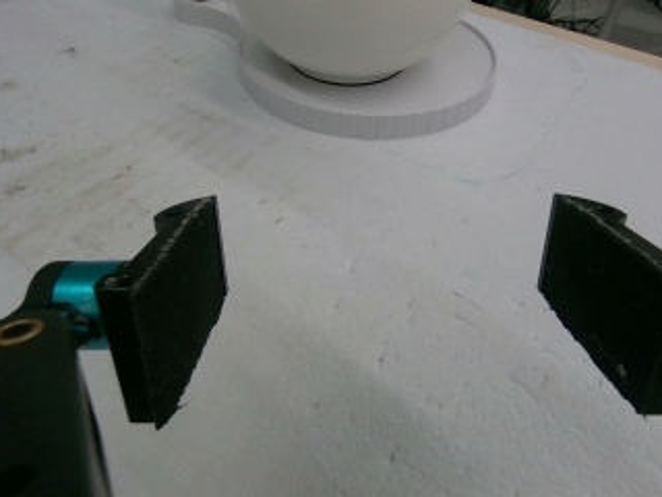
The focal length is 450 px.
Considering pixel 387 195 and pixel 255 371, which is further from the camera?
pixel 387 195

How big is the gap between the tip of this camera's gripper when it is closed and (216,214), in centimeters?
4.4

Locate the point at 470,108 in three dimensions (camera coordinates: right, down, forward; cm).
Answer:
(8.1, -8.1, 25.8)

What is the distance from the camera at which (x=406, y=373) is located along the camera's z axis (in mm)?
156

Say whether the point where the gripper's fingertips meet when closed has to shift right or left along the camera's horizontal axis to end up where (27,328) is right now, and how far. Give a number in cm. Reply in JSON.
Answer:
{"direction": "left", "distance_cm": 5.9}

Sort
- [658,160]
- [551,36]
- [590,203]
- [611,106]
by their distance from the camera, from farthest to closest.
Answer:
[551,36]
[611,106]
[658,160]
[590,203]

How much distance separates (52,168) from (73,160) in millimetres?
10

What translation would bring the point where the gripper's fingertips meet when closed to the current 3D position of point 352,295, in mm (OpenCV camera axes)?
(-4, 12, 66)

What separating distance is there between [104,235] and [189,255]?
0.416 ft

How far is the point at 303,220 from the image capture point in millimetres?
205

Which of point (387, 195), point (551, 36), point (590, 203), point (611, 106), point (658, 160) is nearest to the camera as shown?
point (590, 203)

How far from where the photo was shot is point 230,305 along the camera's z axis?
6.87 inches

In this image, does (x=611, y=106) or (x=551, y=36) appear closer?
(x=611, y=106)

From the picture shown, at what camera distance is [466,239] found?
0.650 feet

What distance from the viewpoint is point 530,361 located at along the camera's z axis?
159 mm

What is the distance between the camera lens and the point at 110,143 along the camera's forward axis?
242mm

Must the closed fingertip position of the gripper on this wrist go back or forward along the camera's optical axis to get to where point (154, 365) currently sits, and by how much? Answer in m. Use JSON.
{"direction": "back", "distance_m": 0.035}

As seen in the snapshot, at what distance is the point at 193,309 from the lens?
0.306ft

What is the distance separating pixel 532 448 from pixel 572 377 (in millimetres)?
32

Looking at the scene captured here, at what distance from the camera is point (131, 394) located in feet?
0.249

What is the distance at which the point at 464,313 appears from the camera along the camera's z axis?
17.2 centimetres

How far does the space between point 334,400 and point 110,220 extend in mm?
130

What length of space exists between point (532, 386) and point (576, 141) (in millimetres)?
160

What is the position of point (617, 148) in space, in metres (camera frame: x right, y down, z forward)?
(0.161, -0.056, 0.245)

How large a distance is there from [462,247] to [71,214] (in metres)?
0.176

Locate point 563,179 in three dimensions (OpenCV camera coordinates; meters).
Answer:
(0.120, -0.036, 0.226)

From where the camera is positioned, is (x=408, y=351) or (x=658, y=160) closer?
(x=408, y=351)
